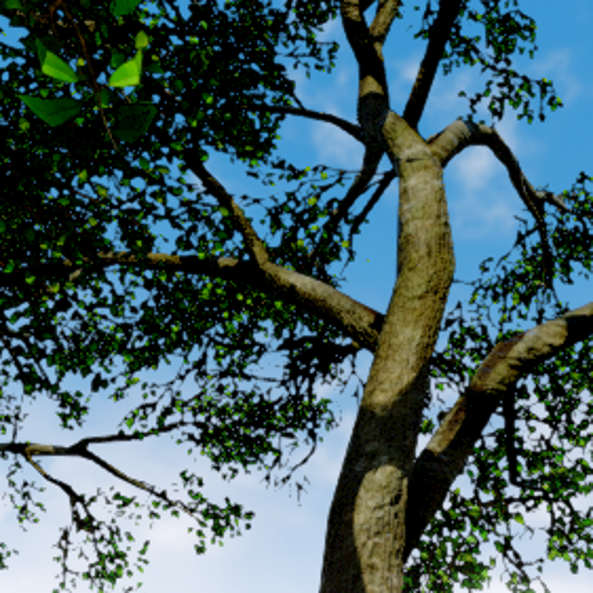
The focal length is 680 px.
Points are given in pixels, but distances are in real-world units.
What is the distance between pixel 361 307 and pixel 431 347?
1.27m

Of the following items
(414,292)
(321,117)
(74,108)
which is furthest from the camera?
(321,117)

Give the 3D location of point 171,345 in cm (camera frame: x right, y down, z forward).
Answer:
(-208, 88, 1144)

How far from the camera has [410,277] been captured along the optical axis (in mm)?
7675

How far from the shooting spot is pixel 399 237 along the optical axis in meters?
8.37

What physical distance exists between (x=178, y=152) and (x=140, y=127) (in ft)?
23.8

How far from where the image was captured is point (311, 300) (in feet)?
29.9

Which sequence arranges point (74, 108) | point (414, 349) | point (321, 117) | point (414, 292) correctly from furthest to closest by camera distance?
1. point (321, 117)
2. point (414, 292)
3. point (414, 349)
4. point (74, 108)

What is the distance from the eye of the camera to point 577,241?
66.1 feet

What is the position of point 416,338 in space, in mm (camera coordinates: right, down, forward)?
(1294, 484, 7135)

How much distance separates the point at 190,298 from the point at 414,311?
4.44m

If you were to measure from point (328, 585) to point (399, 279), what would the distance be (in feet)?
11.7

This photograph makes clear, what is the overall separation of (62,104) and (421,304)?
5.79m

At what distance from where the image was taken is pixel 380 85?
38.9 feet

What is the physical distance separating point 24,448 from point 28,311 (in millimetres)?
15542

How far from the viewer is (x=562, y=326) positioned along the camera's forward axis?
7.93 meters

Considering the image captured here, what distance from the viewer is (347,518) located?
5954mm

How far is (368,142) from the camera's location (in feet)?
47.8

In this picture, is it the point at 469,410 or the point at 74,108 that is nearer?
the point at 74,108

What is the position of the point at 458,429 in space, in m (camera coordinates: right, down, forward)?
(1.74, 1.45, 7.04)

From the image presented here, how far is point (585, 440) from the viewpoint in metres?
16.4

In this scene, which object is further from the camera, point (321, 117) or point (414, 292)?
point (321, 117)
